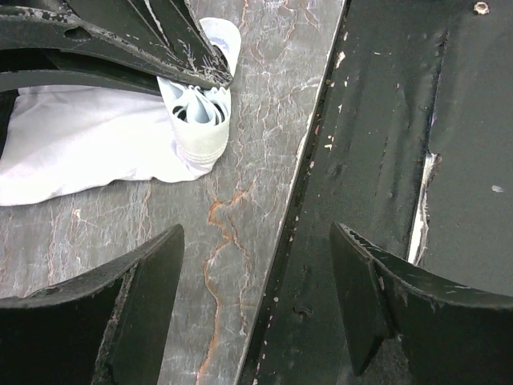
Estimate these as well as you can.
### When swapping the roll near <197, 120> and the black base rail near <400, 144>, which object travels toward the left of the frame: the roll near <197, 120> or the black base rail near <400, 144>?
The black base rail.

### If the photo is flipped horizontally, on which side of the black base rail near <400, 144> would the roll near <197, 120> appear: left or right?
Right.

